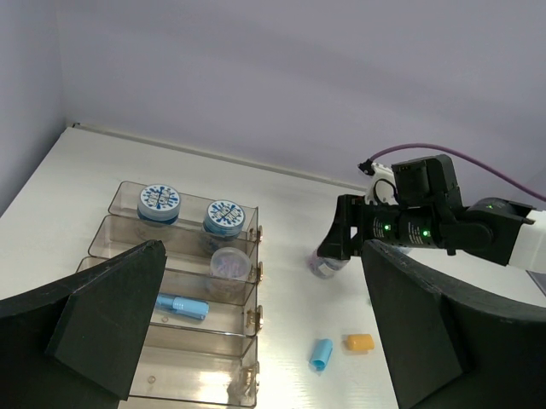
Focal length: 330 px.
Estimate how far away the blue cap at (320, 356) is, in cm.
44.7
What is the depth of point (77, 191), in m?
0.557
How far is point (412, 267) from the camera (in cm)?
10.5
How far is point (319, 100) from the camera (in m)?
0.719
